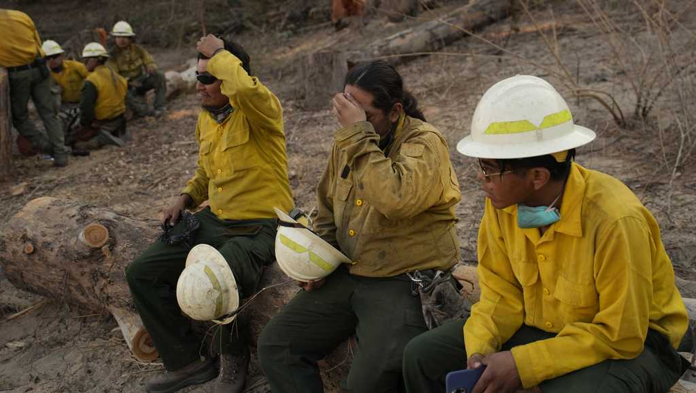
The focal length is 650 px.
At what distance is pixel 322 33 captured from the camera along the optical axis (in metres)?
12.9

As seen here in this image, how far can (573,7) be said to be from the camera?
1078cm

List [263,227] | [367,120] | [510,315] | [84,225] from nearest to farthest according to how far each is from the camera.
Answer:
[510,315] → [367,120] → [263,227] → [84,225]

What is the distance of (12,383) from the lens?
381 centimetres

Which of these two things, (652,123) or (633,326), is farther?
(652,123)

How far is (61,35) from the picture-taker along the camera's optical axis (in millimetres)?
14047

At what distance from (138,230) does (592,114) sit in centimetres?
456

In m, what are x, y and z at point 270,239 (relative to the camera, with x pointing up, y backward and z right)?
(-0.24, -3.51, -0.42)

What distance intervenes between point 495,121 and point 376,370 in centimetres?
111

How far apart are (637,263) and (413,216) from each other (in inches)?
39.9

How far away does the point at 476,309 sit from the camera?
2479 millimetres

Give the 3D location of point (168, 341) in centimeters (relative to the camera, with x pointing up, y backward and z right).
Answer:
(-79, -354, -98)

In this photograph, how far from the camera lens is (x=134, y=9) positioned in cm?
1482

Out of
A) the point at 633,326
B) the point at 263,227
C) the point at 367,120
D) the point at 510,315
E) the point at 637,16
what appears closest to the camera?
the point at 633,326

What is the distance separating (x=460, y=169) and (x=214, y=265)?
10.1ft

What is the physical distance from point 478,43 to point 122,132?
546 cm

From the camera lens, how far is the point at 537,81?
223cm

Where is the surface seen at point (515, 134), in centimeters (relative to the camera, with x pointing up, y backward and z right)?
(21, -218, 56)

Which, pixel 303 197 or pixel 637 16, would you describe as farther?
pixel 637 16

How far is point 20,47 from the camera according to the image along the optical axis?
24.7ft

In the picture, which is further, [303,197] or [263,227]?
[303,197]

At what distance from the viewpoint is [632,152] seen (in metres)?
5.51

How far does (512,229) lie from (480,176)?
0.25 m
